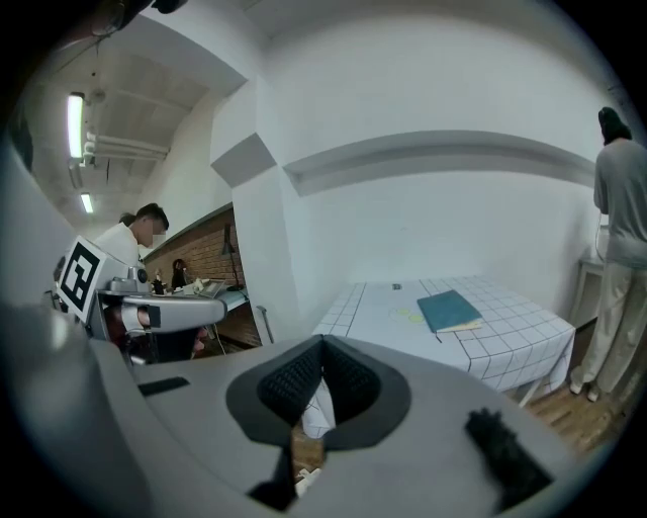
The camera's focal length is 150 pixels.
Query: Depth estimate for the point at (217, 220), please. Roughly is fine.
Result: 1095 mm
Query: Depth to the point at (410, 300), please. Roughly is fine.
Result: 538 mm
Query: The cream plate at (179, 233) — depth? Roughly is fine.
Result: No cream plate visible
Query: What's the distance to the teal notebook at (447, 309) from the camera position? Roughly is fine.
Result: 412 mm
